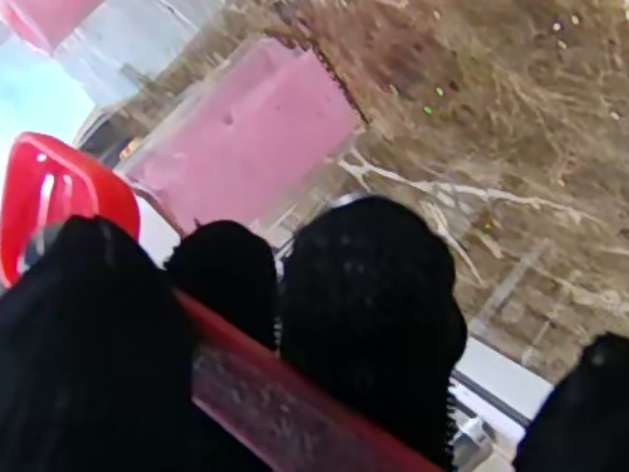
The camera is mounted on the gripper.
### i need the depth for the spot at pixel x=44, y=374
Report lengths in cm.
It's roughly 7.3 centimeters from the lens.

### Less than 98 centimeters from the camera: is that where the spot at pixel x=477, y=226 is?
yes

### Along the viewing direction, how far away is the spot at pixel x=109, y=35, in cm?
The camera is 58.0 centimeters from the spot at pixel x=109, y=35.

